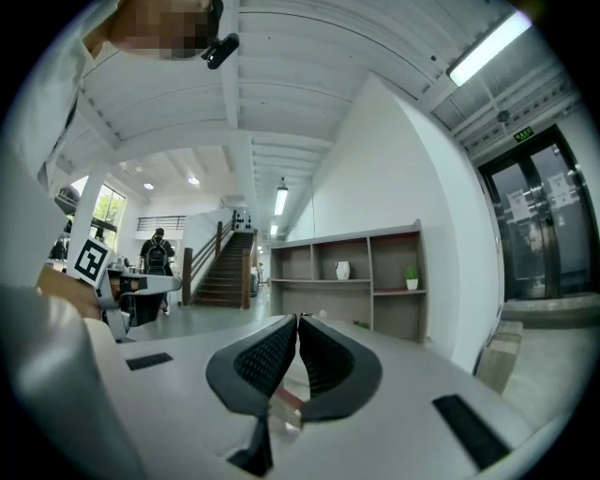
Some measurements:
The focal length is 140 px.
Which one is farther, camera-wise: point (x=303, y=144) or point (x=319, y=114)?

point (x=303, y=144)

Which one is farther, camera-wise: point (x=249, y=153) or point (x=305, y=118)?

point (x=249, y=153)

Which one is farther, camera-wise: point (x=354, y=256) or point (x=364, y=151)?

point (x=364, y=151)

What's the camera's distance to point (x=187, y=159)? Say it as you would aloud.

three hundred thirty-four centimetres

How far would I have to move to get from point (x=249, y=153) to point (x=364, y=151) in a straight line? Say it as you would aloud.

one hundred forty-eight centimetres

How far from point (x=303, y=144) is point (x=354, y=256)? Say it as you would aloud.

one hundred ninety-four centimetres

